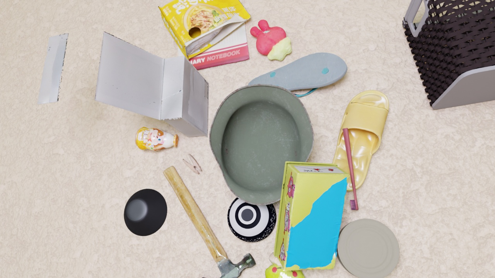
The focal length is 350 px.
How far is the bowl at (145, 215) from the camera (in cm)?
91.5
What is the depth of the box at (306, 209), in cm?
75.1
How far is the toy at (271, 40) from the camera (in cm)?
98.4
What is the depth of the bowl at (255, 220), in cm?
84.7
